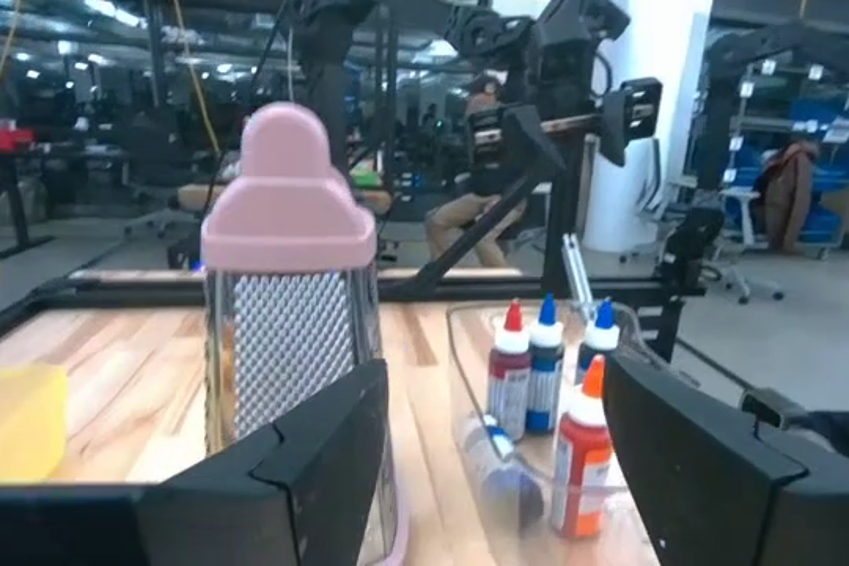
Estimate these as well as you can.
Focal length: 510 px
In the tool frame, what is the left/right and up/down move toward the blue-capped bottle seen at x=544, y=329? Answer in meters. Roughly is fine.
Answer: The gripper should go 0.06m right and 0.12m down.
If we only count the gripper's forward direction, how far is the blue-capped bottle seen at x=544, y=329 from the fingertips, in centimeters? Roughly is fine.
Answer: That'd be 30cm.
